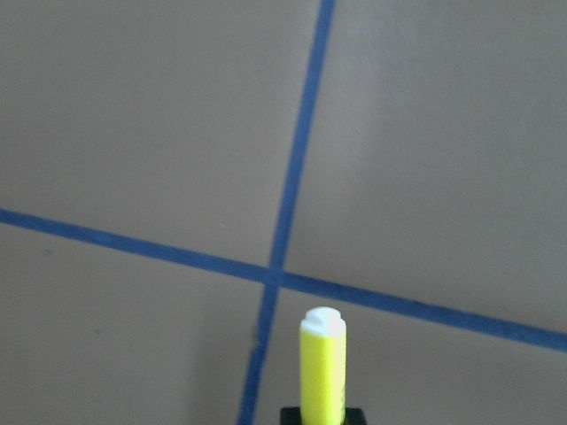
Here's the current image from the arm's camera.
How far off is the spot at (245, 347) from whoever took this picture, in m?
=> 0.276 m
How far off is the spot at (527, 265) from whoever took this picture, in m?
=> 0.256 m
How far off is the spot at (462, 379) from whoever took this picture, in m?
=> 0.252 m
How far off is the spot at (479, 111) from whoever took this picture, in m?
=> 0.274 m
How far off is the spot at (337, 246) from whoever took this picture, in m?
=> 0.277 m
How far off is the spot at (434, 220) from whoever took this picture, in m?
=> 0.269 m
